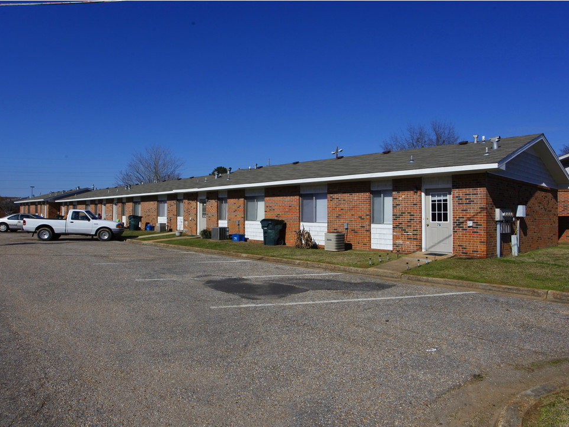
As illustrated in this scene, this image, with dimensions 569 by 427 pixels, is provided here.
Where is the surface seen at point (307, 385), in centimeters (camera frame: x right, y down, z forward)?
(24, 174, 407)

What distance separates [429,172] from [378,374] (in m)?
10.5

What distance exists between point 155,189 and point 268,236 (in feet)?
59.9

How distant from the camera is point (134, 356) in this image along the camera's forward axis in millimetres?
4811

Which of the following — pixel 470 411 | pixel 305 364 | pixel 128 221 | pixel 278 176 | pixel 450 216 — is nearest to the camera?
pixel 470 411

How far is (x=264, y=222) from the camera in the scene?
62.2ft

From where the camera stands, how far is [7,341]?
525 cm

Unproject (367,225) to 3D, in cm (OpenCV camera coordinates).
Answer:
(330, 48, 1589)

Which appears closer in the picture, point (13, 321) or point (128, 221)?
point (13, 321)

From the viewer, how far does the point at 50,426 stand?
3.26 m

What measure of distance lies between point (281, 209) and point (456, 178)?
858cm

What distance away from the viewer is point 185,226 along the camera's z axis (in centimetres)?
2729

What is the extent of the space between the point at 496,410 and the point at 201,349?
130 inches

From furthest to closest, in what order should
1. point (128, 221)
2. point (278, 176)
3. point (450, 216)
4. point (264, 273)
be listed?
point (128, 221), point (278, 176), point (450, 216), point (264, 273)

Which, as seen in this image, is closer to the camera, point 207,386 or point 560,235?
point 207,386

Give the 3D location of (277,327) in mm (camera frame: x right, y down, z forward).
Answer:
(-112, 1704, 6007)

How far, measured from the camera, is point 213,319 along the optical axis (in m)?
6.42

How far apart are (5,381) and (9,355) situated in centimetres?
81

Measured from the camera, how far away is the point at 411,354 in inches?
194

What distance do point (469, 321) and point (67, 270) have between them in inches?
422

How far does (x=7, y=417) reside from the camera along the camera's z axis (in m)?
3.38

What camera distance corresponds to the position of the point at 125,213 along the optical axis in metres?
36.4

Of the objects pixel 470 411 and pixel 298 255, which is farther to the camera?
pixel 298 255
